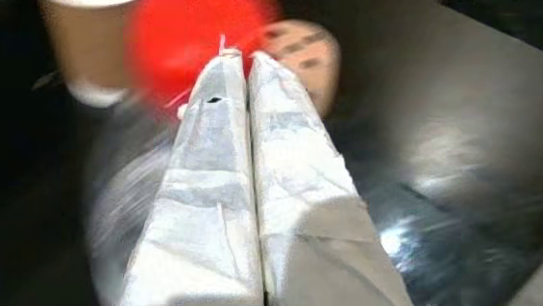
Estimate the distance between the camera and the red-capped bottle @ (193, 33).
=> The z-distance from the camera to the red-capped bottle @ (193, 33) is 133 mm.
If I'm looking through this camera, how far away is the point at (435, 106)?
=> The camera sees the point at (435, 106) at a depth of 420 mm.
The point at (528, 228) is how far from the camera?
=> The z-distance from the camera to the point at (528, 228) is 371 mm.
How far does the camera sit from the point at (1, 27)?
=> Relative to the camera, the point at (1, 27) sits at a depth of 410 mm.
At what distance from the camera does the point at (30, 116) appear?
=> In this image, the depth of the point at (30, 116) is roughly 368 mm.
